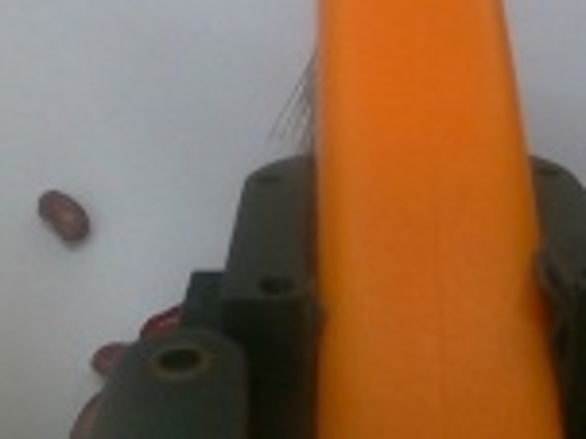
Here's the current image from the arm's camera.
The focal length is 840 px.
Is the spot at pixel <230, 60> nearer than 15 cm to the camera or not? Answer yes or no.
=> No.
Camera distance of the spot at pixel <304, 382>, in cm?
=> 7.8 cm.
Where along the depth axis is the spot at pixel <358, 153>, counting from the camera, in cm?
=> 7.9 cm.
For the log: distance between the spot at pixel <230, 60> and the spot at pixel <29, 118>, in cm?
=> 5.3 cm.
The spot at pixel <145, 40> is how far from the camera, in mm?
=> 227 mm.
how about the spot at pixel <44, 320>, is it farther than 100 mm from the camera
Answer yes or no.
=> Yes.
